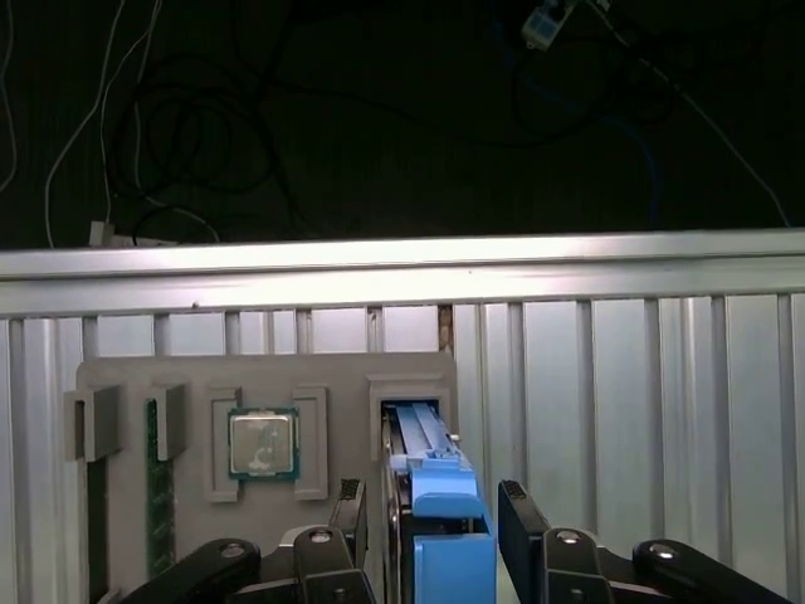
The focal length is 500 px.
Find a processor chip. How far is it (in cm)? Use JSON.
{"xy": [262, 443], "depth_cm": 25.4}
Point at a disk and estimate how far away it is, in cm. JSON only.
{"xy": [434, 483], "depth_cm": 12.7}
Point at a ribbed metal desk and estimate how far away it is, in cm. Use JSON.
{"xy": [629, 379], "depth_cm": 28.1}
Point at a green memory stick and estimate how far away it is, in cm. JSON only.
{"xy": [157, 505], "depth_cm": 24.8}
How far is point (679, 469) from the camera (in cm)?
28.2
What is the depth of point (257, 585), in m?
0.094
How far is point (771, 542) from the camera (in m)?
0.283
